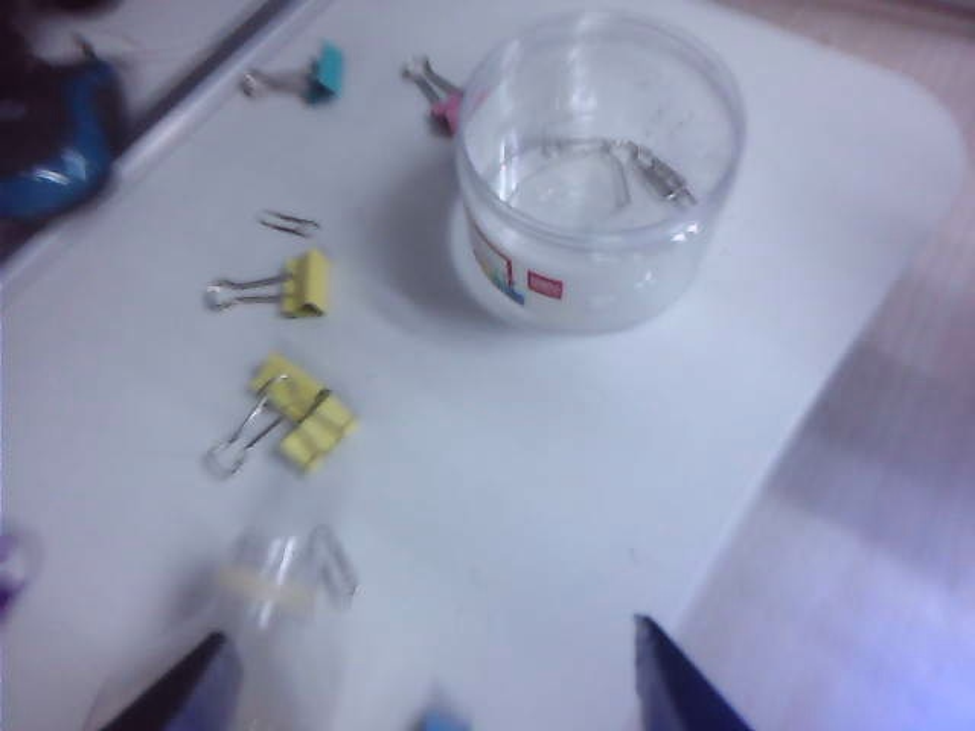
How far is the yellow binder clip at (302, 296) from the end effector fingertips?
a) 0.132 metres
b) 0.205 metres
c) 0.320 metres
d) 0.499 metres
b
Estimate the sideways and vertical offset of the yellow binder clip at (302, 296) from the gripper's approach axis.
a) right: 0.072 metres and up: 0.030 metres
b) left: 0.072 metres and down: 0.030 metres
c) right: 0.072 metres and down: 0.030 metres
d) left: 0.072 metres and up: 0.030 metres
b
